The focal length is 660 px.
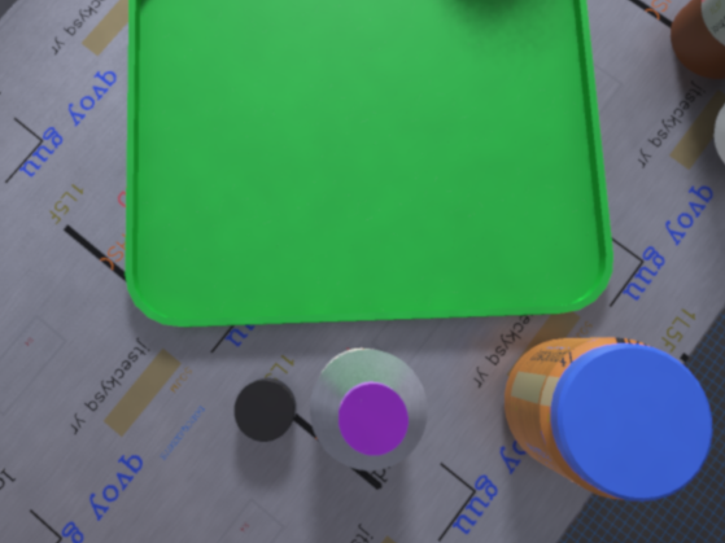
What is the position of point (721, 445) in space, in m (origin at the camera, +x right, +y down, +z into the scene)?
(0.626, 0.302, 1.211)

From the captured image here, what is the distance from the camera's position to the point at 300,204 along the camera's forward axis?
1.440ft

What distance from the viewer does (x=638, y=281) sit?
44.5 centimetres

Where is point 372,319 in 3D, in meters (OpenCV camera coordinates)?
(0.006, 0.030, 0.421)

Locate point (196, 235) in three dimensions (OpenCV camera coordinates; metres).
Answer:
(-0.111, -0.024, 0.434)

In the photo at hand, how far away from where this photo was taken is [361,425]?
0.936 ft

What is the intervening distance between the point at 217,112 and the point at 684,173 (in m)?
0.319

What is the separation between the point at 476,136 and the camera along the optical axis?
44.8 cm

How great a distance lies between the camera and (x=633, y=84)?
0.460 metres

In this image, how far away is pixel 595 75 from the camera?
0.459 m

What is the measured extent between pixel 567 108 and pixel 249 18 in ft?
0.749

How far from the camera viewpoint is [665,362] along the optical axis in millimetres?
338

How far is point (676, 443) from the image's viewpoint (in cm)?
33.4

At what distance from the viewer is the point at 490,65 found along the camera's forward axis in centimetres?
45.4
